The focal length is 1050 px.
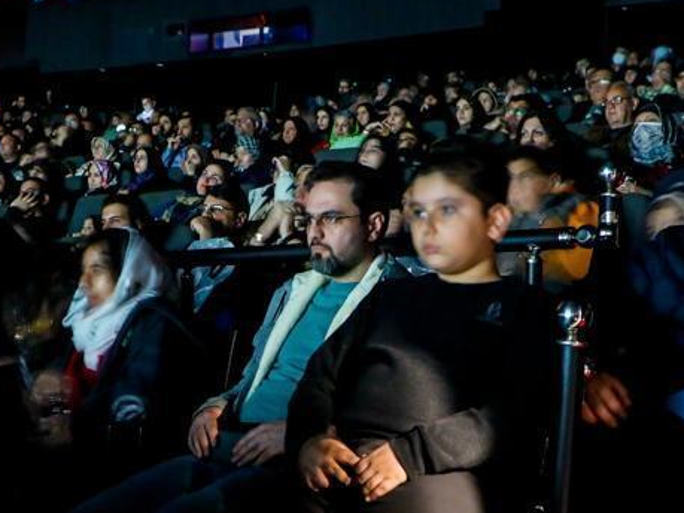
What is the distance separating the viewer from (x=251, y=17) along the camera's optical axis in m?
16.1

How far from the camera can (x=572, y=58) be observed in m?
14.4

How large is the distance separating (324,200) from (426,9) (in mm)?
12348

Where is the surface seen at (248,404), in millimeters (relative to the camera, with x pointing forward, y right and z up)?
(2756, -248, -394)

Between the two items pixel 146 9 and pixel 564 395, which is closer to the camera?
pixel 564 395

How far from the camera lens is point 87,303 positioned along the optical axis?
11.1 ft

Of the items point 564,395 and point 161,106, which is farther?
point 161,106

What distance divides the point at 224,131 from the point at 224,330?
7.08 m

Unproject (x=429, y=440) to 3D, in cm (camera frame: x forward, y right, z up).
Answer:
(197, 17, -35)

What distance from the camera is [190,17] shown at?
54.6 ft

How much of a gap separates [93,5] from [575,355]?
55.3 feet

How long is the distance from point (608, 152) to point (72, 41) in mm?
13772

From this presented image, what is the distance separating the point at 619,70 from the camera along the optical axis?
9769 millimetres

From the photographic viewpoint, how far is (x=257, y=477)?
241cm

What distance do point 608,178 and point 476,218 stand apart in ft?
0.94

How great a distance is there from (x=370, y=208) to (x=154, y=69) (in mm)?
14737

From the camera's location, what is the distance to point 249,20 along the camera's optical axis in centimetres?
1606

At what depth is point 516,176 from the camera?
3.70m

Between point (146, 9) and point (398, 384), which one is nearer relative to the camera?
point (398, 384)

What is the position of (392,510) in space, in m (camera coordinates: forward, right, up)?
(1.97, 0.10, -0.49)

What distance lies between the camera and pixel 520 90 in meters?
9.34
